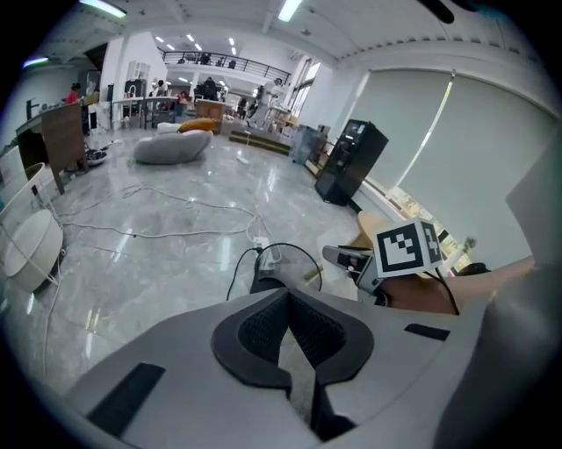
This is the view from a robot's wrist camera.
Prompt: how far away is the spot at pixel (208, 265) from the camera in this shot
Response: Its depth is about 57 cm.

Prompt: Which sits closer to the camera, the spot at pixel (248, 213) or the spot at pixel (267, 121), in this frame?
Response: It's the spot at pixel (248, 213).

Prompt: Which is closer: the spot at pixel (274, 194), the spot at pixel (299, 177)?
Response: The closer one is the spot at pixel (274, 194).

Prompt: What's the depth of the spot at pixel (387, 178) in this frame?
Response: Its depth is about 153 cm.

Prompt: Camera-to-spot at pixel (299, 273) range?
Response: Looks like 73 cm.

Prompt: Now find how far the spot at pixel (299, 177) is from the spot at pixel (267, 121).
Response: Roughly 294 cm in a straight line.

